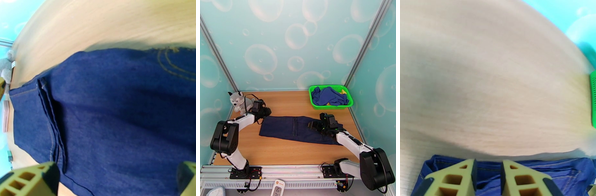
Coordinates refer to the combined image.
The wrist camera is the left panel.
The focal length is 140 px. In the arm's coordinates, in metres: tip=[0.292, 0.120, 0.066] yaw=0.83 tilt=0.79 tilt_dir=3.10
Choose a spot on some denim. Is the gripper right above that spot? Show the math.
Denim: at (132, 114)
Spot straight below the gripper: (146, 156)
Offset right in the image ≈ -0.012 m
Offset up in the image ≈ 0.041 m
Image right, in the arm's axes = (cos(yaw), sin(yaw)) = (cos(0.83), sin(0.83)) = (0.675, 0.738)
Image up, in the arm's axes = (-sin(yaw), cos(yaw)) = (-0.738, 0.675)
Move = offset right × image right + offset up × image up = -0.012 × (0.675, 0.738) + 0.041 × (-0.738, 0.675) = (-0.038, 0.019) m
New position = tip + move = (0.292, 0.120) + (-0.038, 0.019) = (0.254, 0.139) m
Distance to move = √((-0.038)² + 0.019²) = 0.042 m
Lined up (within 0.02 m)? 0.042 ≥ 0.02, so no
